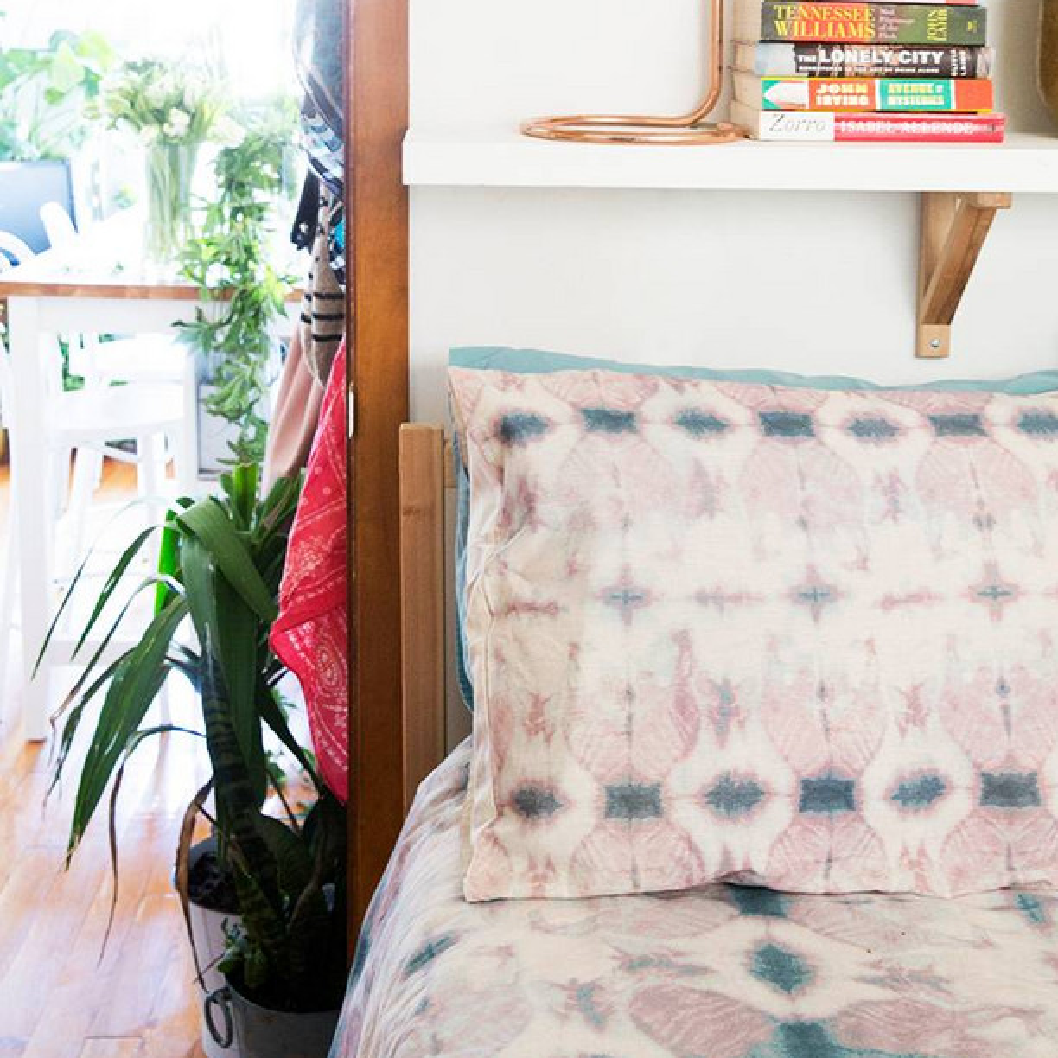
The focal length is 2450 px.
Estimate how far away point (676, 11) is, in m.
2.235
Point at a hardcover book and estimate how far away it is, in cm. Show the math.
Location: (863, 125)
Opposite edges: (728, 114), (1005, 128)
Span in the image = √((1005 − 728)² + (128 − 114)²) = 277 px
True span ≈ 24.0 cm
Distance = focal length × true span / span in the image = 2450 × 24.0 / 277 = 212.3 cm
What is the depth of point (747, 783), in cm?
186.7
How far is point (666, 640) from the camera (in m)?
1.885
